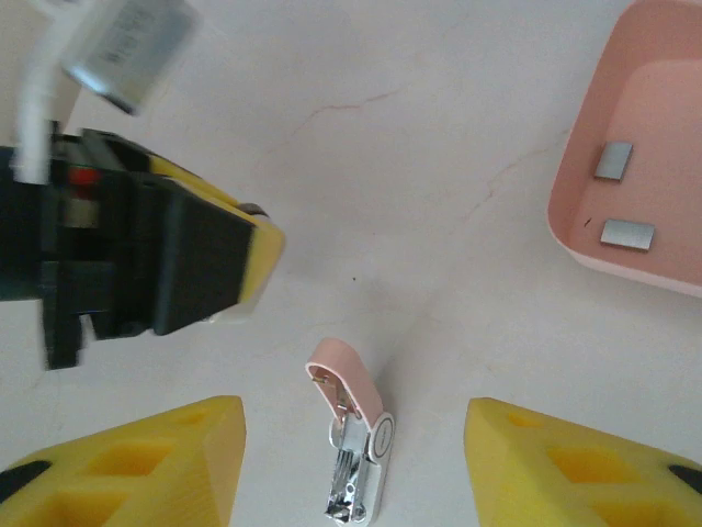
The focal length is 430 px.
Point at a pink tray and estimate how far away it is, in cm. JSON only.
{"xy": [658, 99], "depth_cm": 21.8}
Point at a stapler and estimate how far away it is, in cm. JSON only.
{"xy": [353, 445], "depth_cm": 22.7}
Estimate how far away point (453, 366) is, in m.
0.233
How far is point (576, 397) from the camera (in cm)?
20.2
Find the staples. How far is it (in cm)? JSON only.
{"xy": [613, 161], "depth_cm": 21.6}
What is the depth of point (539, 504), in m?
0.060
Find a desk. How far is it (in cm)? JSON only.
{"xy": [439, 66], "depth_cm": 29.1}
